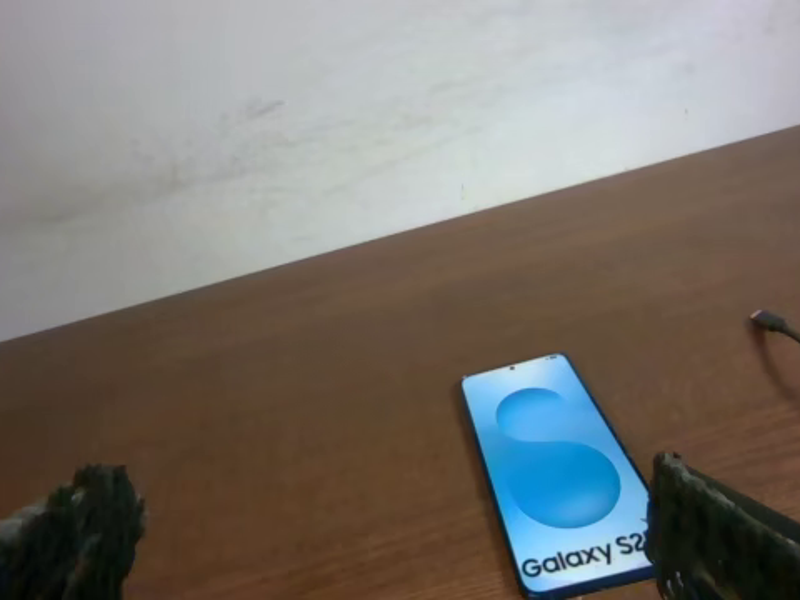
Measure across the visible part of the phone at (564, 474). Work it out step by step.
Real size ~ 7.3 cm
Endpoints: (494, 495), (627, 457)
Size in pixels = sqrt((627 - 494)**2 + (495 - 457)**2) = 138 px
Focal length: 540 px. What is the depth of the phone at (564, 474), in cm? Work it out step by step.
Depth = focal length * real size / size in pixels = 540 * 7.3 / 138 = 28.6 cm
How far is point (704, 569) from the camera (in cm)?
8.2
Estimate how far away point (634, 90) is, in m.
0.59
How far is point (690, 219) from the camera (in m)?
0.50
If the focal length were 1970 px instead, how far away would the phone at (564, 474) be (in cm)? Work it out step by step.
Depth = focal length * real size / size in pixels = 1970 * 7.3 / 138 = 104.2 cm
